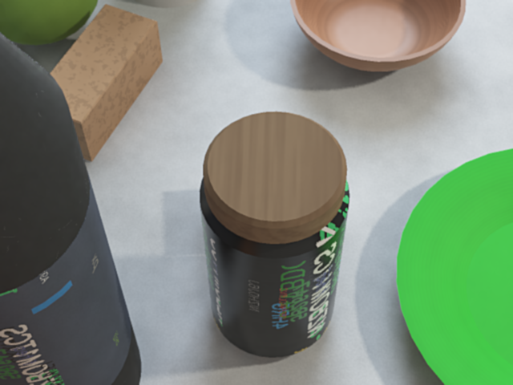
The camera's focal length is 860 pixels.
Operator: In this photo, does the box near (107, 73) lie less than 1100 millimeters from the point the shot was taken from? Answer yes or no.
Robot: Yes.
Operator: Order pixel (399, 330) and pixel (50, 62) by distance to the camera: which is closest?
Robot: Pixel (399, 330).
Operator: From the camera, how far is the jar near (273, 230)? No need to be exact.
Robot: 323 millimeters.
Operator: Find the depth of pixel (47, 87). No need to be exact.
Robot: 260 millimeters.
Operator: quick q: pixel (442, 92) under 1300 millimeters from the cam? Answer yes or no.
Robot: Yes.
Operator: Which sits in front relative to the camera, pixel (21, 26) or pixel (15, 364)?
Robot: Pixel (15, 364).
